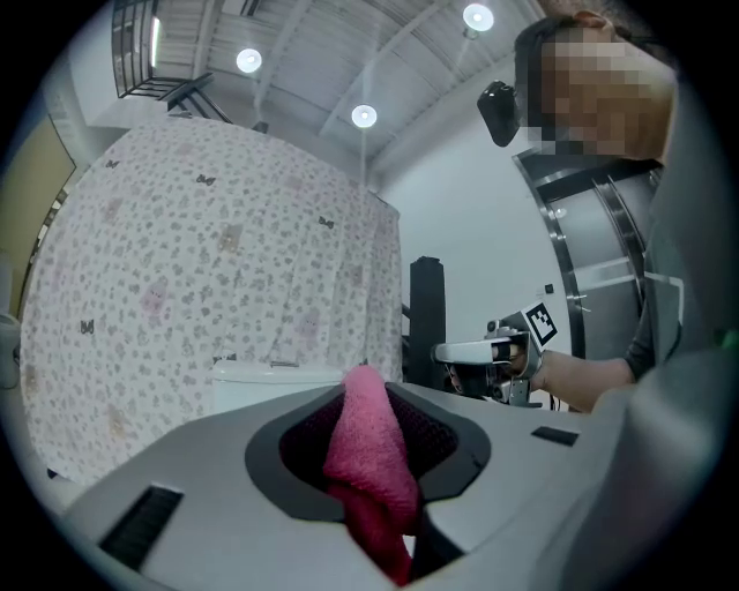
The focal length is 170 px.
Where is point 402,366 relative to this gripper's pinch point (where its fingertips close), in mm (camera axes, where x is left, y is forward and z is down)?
(-190, 900, 396)

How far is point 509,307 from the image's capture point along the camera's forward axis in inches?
63.05

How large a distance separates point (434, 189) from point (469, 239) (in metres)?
1.16

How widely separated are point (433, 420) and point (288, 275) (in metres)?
0.73

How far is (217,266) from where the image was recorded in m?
0.51

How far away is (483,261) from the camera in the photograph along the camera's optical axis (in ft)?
6.19

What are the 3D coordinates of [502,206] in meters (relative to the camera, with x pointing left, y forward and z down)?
(-1.697, 1.770, -1.120)

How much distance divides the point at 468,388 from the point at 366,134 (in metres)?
5.25

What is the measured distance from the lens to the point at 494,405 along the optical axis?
0.191 feet

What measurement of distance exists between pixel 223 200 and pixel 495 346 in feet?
3.13

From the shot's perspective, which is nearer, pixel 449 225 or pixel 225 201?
pixel 225 201

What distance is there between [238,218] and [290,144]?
0.59 m

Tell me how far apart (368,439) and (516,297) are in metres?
2.19

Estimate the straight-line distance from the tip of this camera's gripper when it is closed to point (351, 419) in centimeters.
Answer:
4.0

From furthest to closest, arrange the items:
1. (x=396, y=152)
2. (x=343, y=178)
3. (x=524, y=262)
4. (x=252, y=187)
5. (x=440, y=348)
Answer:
(x=396, y=152)
(x=524, y=262)
(x=343, y=178)
(x=252, y=187)
(x=440, y=348)

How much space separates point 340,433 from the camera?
0.07 meters

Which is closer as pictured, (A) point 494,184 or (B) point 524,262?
(B) point 524,262

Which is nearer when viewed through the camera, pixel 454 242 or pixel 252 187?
pixel 252 187

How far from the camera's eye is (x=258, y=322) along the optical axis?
0.57 metres

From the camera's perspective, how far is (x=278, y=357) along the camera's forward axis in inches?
23.44

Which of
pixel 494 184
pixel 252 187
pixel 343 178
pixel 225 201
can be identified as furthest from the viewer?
pixel 494 184

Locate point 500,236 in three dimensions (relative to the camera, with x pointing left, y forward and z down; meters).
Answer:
(-1.582, 1.767, -0.697)

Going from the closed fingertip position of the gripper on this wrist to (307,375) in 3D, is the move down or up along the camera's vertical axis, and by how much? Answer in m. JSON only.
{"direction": "down", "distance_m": 0.172}

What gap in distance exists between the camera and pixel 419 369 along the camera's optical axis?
879 mm

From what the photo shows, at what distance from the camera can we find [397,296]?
3.504 feet

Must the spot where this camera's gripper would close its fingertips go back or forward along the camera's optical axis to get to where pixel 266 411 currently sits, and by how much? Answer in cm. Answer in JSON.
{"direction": "back", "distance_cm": 5.0}

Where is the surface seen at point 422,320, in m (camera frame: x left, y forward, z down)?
(-0.290, 0.943, 0.151)
